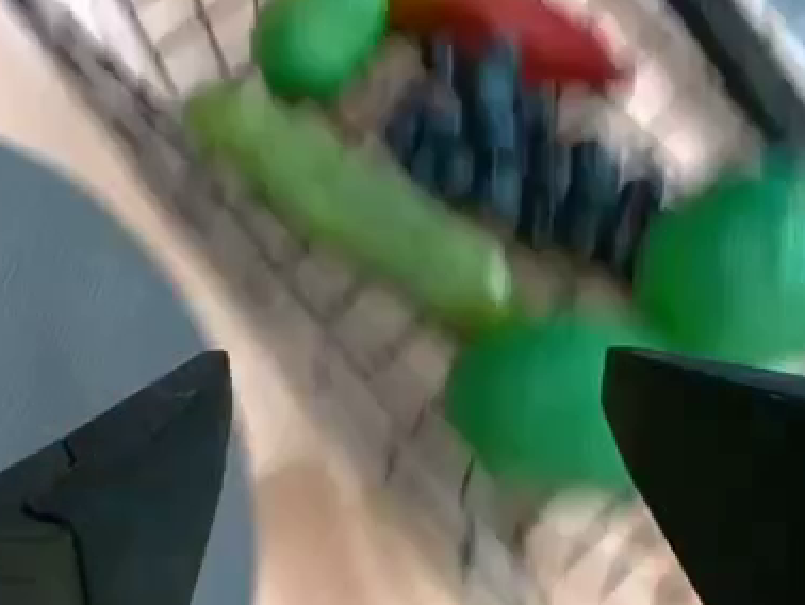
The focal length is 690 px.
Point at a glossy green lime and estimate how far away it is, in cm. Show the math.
Position in the image: (322, 15)
Opposite edges: (257, 16), (385, 24)
Size in the image = √((385 - 257)² + (24 - 16)²) = 128 px
Physical size ≈ 5.3 cm
Depth = focal length · physical size / size in the image = 690 · 5.3 / 128 = 28.6 cm
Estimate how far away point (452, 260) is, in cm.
26.3
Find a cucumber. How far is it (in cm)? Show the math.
Position in the image: (335, 194)
Opposite edges: (323, 246), (381, 164)
Size in the image = √((381 - 323)² + (246 - 164)²) = 100 px
Physical size ≈ 3.9 cm
Depth = focal length · physical size / size in the image = 690 · 3.9 / 100 = 26.9 cm
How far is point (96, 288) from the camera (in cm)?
28.5
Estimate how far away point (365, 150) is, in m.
0.283
